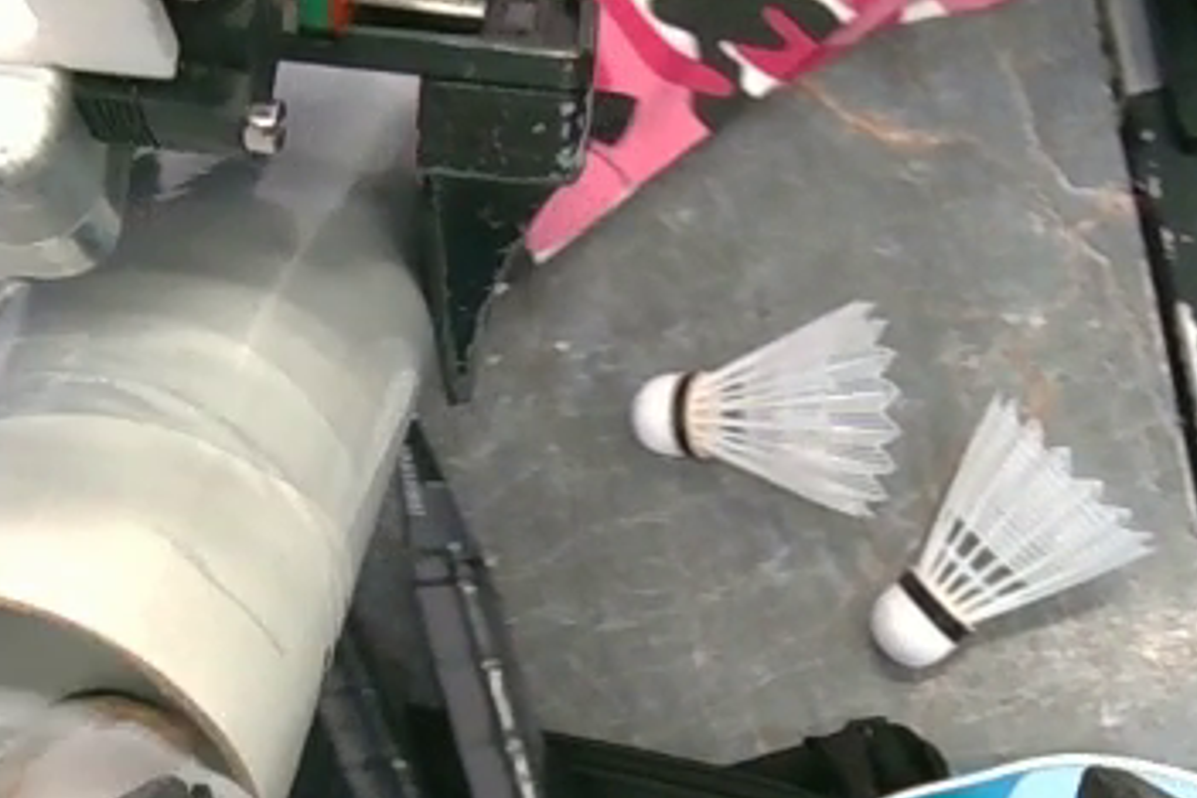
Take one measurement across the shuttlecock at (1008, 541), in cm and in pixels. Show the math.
Physical size ≈ 7.5 cm
Endpoints: (896, 659), (1073, 474)
Apparent size = sqrt((1073 - 896)^2 + (659 - 474)^2) = 256 px
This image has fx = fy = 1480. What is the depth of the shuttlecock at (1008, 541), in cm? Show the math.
Distance = focal length * physical size / apparent size = 1480 * 7.5 / 256 = 43.4 cm
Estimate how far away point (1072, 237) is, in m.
0.482
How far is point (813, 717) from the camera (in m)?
0.457
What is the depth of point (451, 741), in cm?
44.3
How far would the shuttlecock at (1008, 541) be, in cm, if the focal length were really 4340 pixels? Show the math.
Distance = focal length * physical size / apparent size = 4340 * 7.5 / 256 = 127.1 cm
